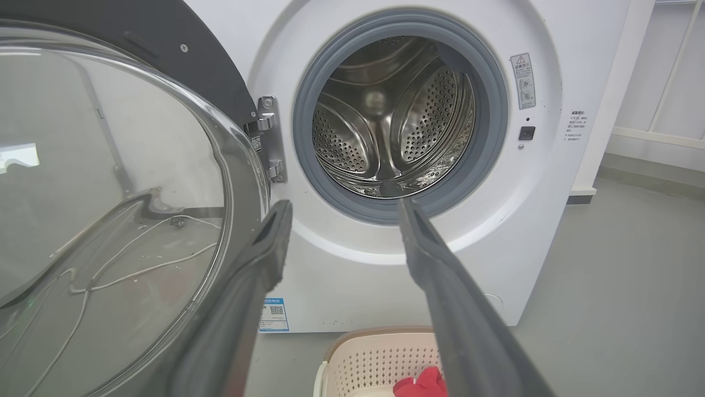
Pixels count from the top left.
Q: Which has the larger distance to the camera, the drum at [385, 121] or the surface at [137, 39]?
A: drum at [385, 121]
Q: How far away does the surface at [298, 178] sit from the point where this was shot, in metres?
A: 0.47
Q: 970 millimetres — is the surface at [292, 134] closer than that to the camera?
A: Yes
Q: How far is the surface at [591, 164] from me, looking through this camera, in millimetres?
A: 1090
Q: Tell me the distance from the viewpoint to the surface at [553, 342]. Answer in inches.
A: 24
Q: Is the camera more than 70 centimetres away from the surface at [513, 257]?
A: No
